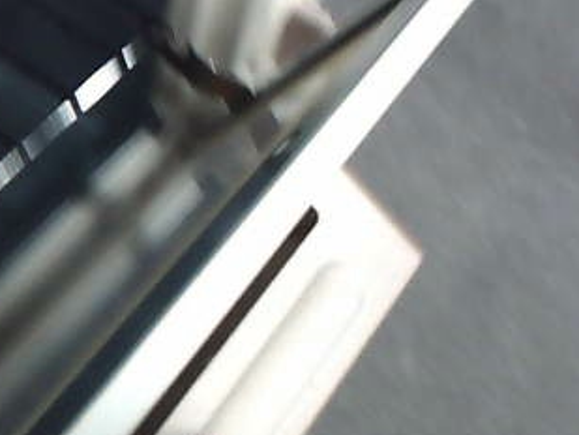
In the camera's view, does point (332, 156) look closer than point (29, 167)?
Yes

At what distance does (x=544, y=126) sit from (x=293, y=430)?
0.281 metres

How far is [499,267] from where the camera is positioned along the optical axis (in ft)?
1.187

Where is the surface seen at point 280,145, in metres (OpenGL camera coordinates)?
(-0.002, 0.012, -0.142)

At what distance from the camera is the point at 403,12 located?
0.153 meters

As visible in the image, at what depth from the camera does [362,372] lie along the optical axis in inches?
12.77

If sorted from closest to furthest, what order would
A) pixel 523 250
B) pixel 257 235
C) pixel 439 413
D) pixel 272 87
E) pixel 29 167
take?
pixel 257 235, pixel 272 87, pixel 29 167, pixel 439 413, pixel 523 250

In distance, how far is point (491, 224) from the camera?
372mm

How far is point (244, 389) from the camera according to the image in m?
0.153

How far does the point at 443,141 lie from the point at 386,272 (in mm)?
221

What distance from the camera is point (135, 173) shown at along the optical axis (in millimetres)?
250

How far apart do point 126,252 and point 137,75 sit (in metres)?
0.058

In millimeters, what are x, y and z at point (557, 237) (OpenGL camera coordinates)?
(112, -9, -376)

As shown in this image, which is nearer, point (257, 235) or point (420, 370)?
point (257, 235)

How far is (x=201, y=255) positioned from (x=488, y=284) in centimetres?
24.9

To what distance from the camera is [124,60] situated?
0.862 ft

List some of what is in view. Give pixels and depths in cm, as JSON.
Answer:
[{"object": "handle", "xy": [323, 344], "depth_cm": 16.5}]

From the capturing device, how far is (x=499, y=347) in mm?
342
